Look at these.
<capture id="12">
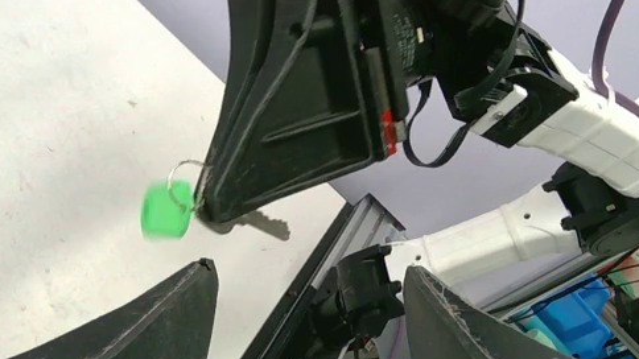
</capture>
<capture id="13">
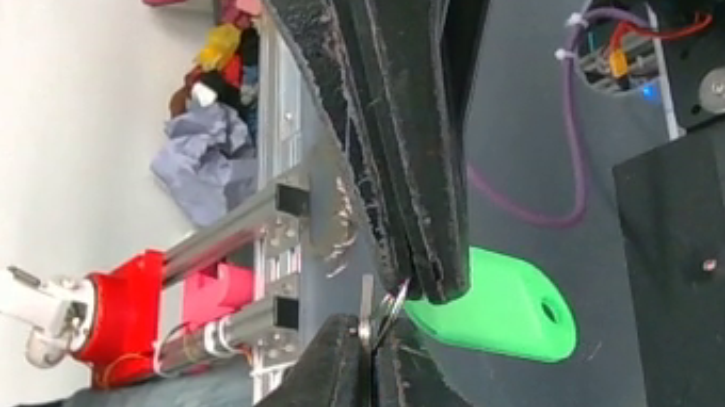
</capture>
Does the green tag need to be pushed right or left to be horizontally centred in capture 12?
right

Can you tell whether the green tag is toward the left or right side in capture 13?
right

